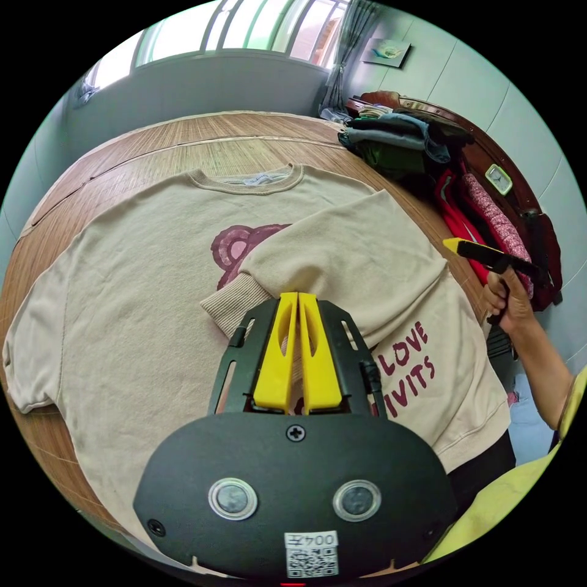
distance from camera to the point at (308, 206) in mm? 268 mm
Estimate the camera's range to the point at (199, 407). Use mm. 113 mm
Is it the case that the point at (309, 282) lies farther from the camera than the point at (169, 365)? Yep
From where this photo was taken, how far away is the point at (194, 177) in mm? 227 mm
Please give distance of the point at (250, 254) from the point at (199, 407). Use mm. 153 mm
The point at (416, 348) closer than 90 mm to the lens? Nope
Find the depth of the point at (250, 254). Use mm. 174 mm
